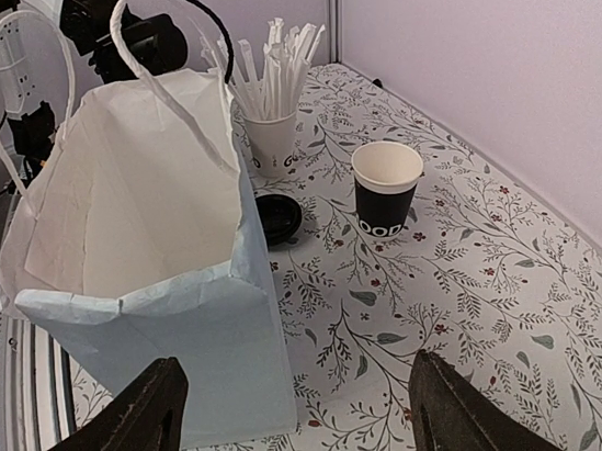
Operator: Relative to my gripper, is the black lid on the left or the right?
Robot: left
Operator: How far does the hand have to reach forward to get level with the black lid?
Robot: 39.4 centimeters
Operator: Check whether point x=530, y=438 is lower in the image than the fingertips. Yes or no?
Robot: yes
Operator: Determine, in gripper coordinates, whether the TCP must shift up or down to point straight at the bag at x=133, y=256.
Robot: down
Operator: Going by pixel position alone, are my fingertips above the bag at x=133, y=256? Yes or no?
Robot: no
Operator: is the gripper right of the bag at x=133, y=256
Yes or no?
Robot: yes
